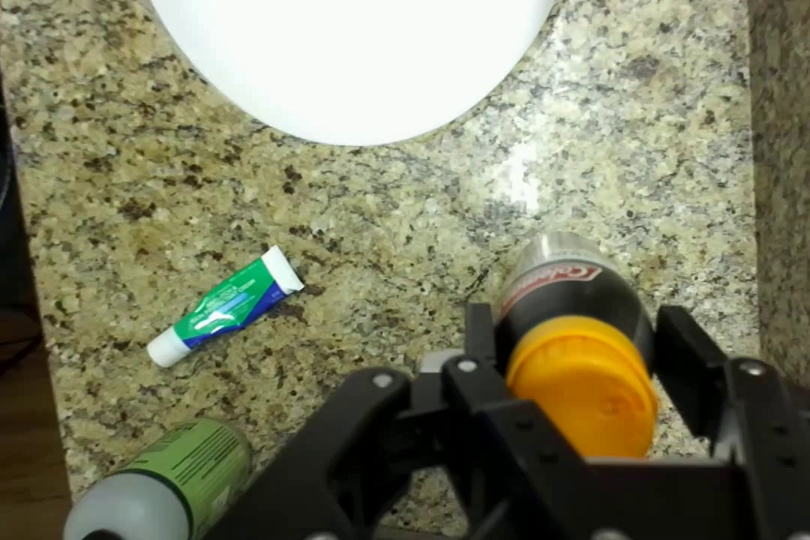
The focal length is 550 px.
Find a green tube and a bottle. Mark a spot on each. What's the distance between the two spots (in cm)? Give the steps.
Green tube: at (225, 308), depth: about 39.8 cm
Bottle: at (571, 300), depth: about 15.0 cm
Gap across the image: about 21.0 cm
Depth gap = 39.8 - 15.0 = 24.8 cm
Distance = sqrt(gap across the image^2 + depth gap^2) = sqrt(21.0^2 + 24.8^2) = 32.5 cm
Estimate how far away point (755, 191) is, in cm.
39.9
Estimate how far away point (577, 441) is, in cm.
12.8
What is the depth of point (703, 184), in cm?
40.2
